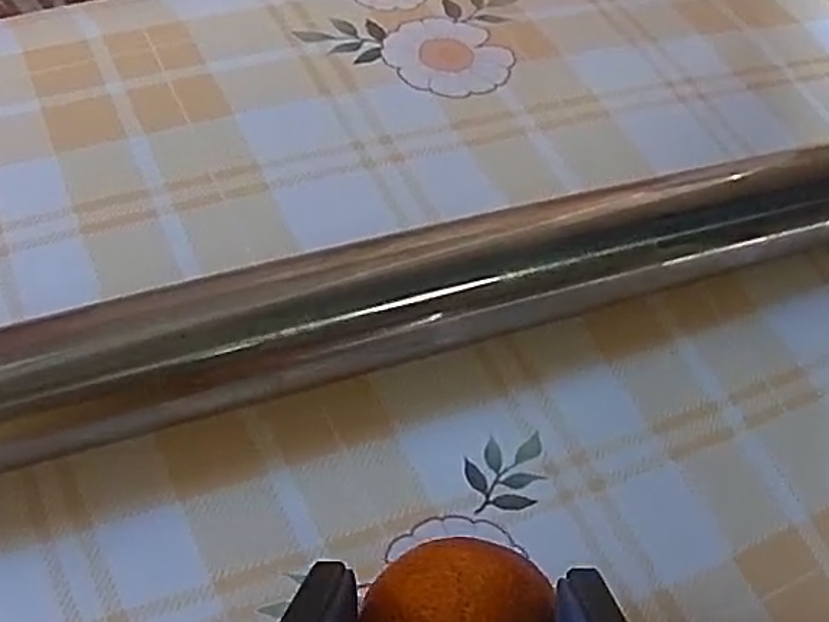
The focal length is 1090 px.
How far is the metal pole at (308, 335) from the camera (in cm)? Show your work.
Actual span ≈ 2.4 cm
Edges: (289, 260), (320, 379)
Span in pixels = √((320 - 289)² + (379 - 260)²) = 123 px
Depth = focal length · actual span / span in pixels = 1090 · 2.4 / 123 = 21.3 cm
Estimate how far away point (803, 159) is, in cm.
25.8
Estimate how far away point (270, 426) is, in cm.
20.8
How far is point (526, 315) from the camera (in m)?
0.23
